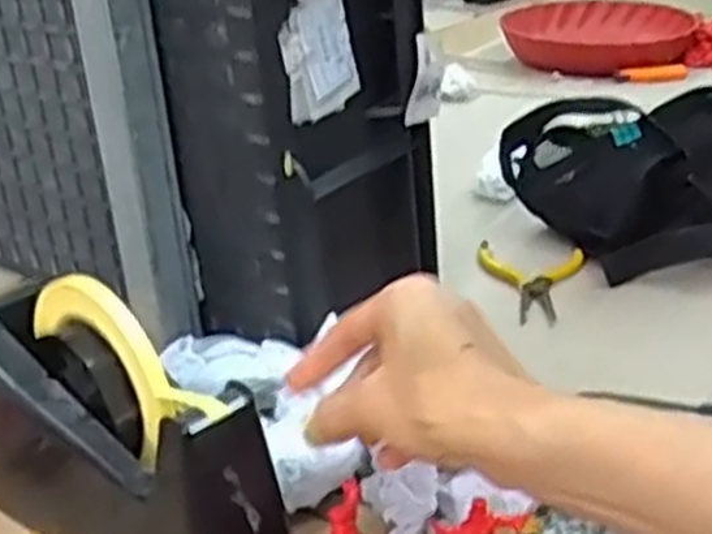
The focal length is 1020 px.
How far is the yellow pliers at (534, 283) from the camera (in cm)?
72.1
